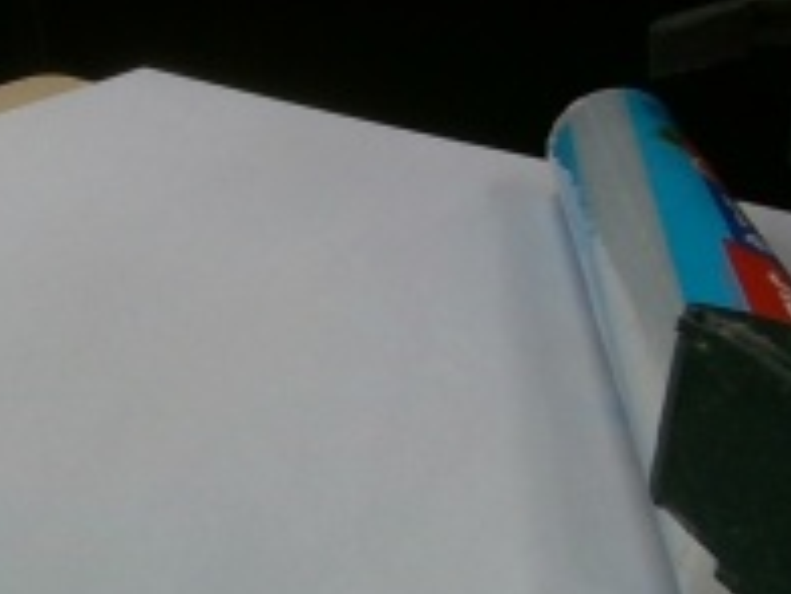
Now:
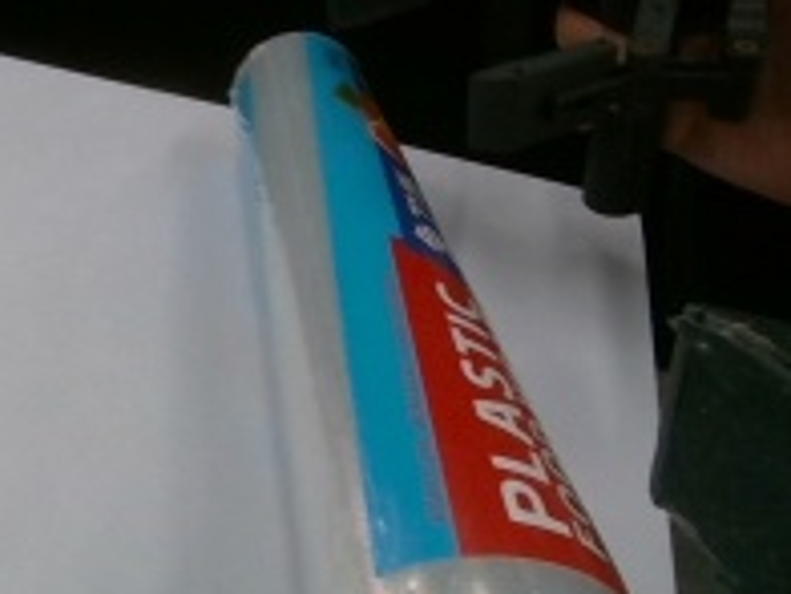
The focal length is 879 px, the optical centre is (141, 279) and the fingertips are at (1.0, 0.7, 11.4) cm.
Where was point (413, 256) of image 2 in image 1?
[746, 256]
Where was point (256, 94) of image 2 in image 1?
[577, 137]
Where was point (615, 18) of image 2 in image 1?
out of view
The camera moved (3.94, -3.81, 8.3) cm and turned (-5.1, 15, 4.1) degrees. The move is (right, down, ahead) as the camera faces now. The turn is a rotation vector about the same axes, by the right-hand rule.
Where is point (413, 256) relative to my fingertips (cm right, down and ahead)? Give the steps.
Match in image 1: (746, 256)
Lens distortion: small
Without the rotation = (746, 256) rotated by (5.1, -15, -4.1) degrees = (451, 154)
Disparity in y = 154 - 256 = -102 px
Pixels from centre = 154 - 279 = -125 px
Depth = (focal length * move down - pixels from centre * move ahead) / disparity = (879 * (-3.81) - (-125) * 8.3) / (-102) = (-3348.99 - (-1037.5)) / (-102) = -2311.49 / (-102) = 22.7 cm
Right of the camera = (x - centre x) * depth / focal length = (413 - 141) * 22.7 / 879 = 7.0 cm
Down from the camera = (y - centre y) * depth / focal length = (256 - 279) * 22.7 / 879 = -0.6 cm
From the fingertips = (right, down, depth) - fingertips = (7.0, -0.6, 22.7) - (1.0, 0.7, 11.4) = (6.0, -1.3, 11.3) cm
If I closed now, would that point be between the fingertips? no
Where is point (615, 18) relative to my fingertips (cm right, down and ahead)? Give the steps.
Match in image 1: out of view, so can't triangulate
Depth: about 27.3 cm
Right of the camera = (x - centre x) * depth / focal length = (615 - 141) * 27.3 / 879 = 14.7 cm
Down from the camera = (y - centre y) * depth / focal length = (18 - 279) * 27.3 / 879 = -8.1 cm
From the fingertips = (right, down, depth) - fingertips = (14.7, -8.1, 27.3) - (1.0, 0.7, 11.4) = (13.7, -8.8, 15.9) cm
If I closed now, would that point be between the fingertips? no
